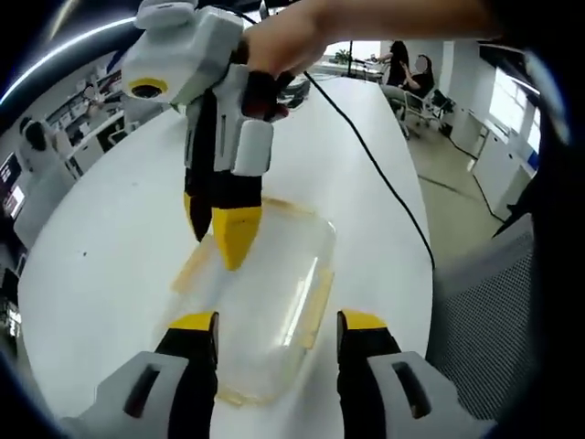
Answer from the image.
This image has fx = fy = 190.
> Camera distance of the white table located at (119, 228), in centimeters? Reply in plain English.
The camera is separated from the white table located at (119, 228) by 26.9 centimeters.
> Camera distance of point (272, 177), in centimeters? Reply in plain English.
The camera is separated from point (272, 177) by 32.9 centimeters.
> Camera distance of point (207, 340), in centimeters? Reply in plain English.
The camera is separated from point (207, 340) by 6.9 centimeters.
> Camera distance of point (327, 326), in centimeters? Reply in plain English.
The camera is separated from point (327, 326) by 17.6 centimeters.
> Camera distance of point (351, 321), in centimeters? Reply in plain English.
The camera is separated from point (351, 321) by 9.0 centimeters.
